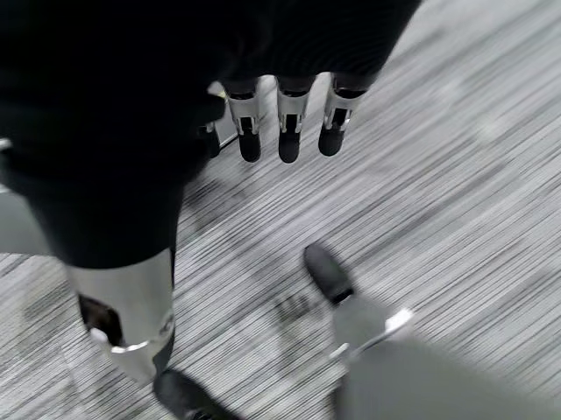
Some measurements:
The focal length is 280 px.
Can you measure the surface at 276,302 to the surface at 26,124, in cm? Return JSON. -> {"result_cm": 47.4}
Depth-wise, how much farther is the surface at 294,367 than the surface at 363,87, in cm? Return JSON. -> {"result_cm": 39.9}
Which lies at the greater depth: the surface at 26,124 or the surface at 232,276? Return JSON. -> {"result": "surface at 232,276"}
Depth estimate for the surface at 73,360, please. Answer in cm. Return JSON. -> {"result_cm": 53.6}
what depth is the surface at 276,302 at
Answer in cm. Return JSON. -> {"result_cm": 50.0}
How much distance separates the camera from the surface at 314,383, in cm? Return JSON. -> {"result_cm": 46.2}
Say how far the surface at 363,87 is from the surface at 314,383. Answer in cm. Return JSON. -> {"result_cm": 49.6}
